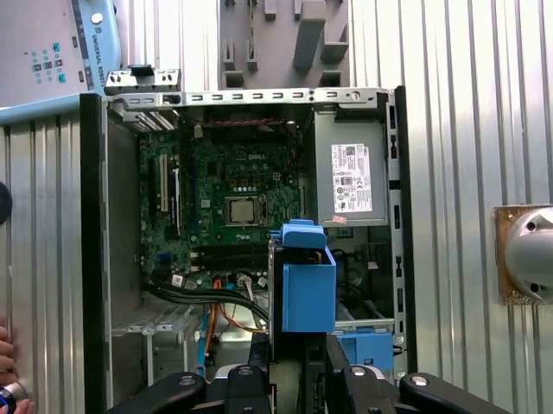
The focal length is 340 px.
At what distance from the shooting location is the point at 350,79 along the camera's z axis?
21.78 inches

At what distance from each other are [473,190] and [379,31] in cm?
30.2

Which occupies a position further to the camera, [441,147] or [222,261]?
[441,147]

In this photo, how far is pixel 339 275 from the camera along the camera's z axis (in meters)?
0.531

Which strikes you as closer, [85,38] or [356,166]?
[356,166]

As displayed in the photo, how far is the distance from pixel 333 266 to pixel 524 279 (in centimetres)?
53.3

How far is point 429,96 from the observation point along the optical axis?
55.4 cm

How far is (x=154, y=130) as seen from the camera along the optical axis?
518mm

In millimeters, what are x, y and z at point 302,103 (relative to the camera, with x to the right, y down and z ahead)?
(29, -119, 378)

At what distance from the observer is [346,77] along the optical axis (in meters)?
0.546

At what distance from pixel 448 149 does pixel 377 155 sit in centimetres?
23.5

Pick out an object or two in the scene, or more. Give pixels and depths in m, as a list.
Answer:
- blue bracket [306, 285]: 0.122 m

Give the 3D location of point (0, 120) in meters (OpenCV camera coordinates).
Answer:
(-0.421, -0.138, 0.514)

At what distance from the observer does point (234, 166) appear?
0.526 meters

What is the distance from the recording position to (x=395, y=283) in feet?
1.232

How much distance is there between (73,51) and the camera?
20.23 inches

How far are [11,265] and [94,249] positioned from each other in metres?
0.281

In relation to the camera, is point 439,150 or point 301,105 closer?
point 301,105
